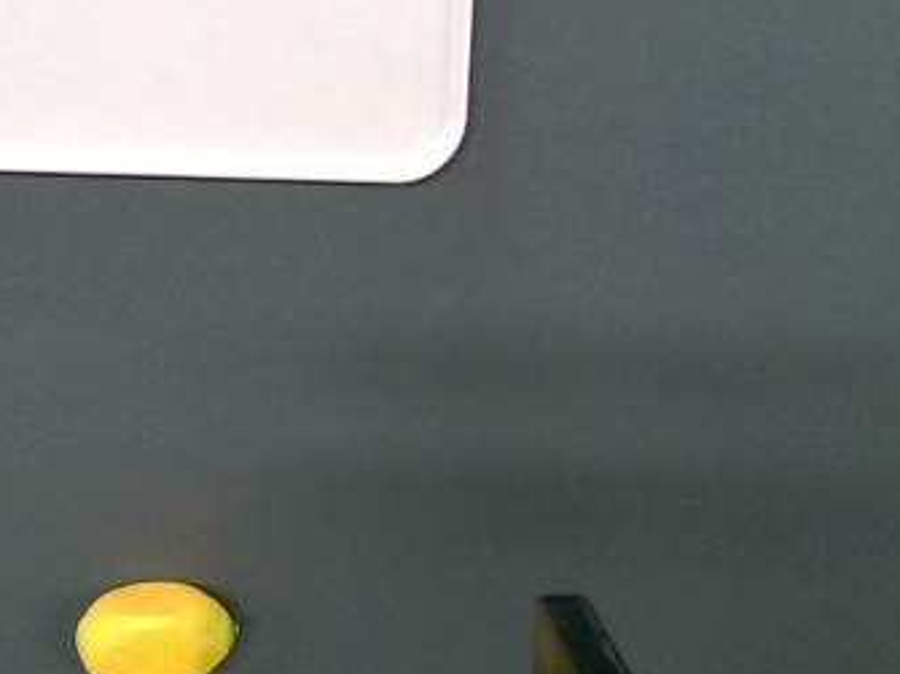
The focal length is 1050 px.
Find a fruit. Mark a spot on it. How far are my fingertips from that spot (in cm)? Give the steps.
Where the fingertips would meet: at (223, 602), depth: about 16.3 cm
Fruit: at (157, 640), depth: about 54.1 cm
Forward = object depth - fingertip depth = 54.1 - 16.3 = 37.8 cm
Right of the fingertips: about -6.3 cm
Down from the fingertips: about 14.1 cm
Total distance = sqrt(forward^2 + right^2 + down^2) = sqrt(37.8^2 + (-6.3)^2 + 14.1^2) = 40.8 cm
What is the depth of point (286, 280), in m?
0.543
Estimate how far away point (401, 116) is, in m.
0.527
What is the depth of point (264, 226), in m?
0.539
